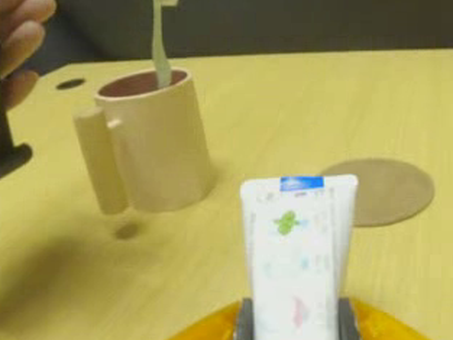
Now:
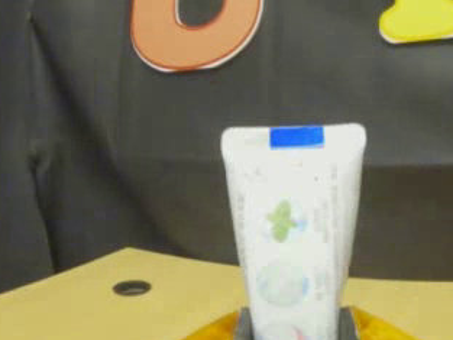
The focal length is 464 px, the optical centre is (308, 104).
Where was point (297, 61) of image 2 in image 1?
out of view
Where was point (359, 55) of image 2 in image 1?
out of view
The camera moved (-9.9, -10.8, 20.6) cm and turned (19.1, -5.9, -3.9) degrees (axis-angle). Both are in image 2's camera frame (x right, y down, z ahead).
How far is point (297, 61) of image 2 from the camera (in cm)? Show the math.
In image 1: out of view, so can't triangulate
Depth by eye ~ 65.2 cm
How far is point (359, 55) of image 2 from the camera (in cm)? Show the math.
In image 1: out of view, so can't triangulate
Depth by eye ~ 61.2 cm
